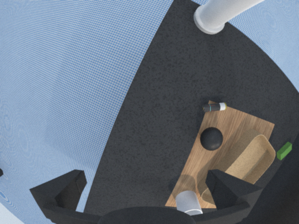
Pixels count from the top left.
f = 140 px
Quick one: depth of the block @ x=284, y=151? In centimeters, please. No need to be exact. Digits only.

38

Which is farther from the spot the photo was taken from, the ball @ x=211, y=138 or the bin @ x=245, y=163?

bin

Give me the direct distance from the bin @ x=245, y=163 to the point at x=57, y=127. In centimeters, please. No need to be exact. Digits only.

141

